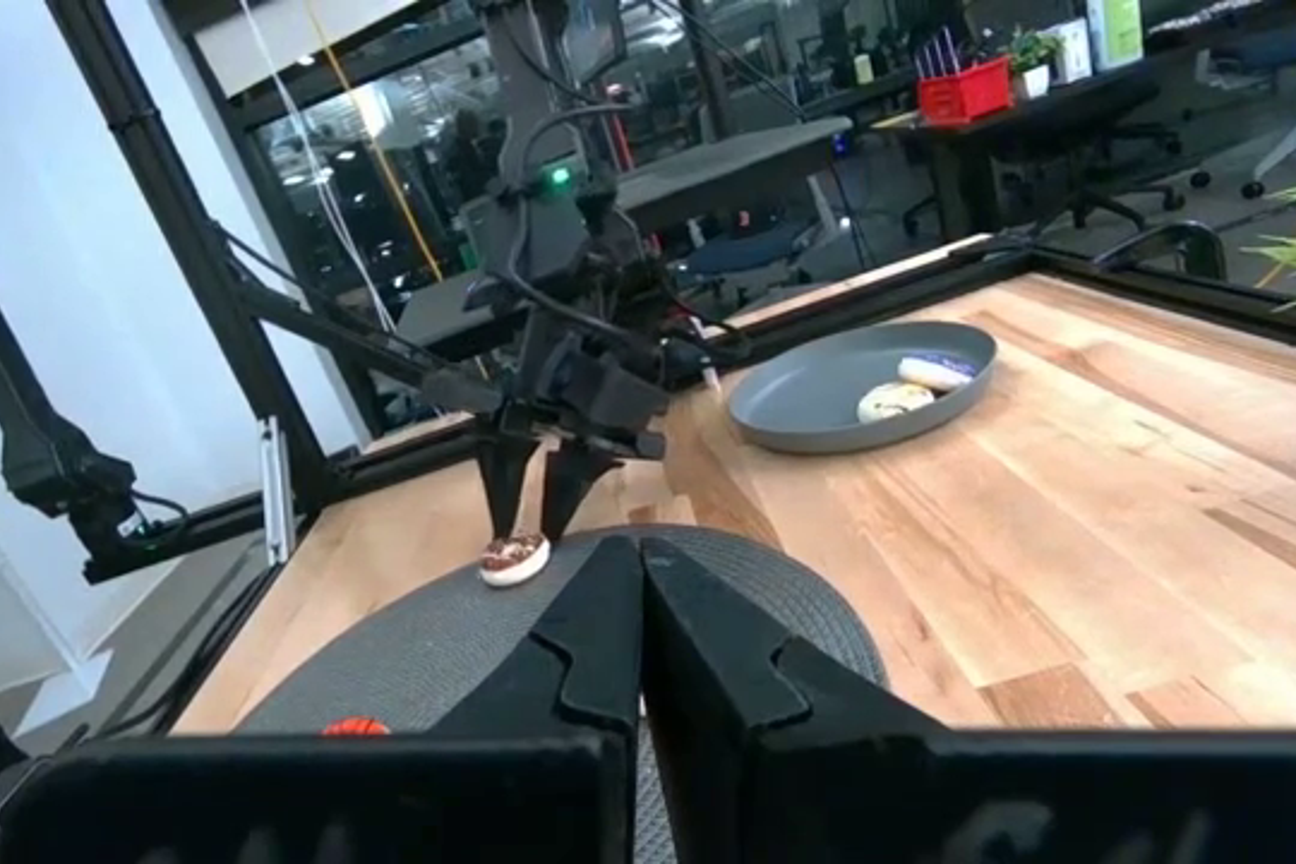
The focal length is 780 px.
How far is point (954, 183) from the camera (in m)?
2.729
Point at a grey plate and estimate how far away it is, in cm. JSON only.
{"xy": [793, 399], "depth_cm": 61.8}
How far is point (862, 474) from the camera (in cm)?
48.5
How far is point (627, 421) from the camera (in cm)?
50.4
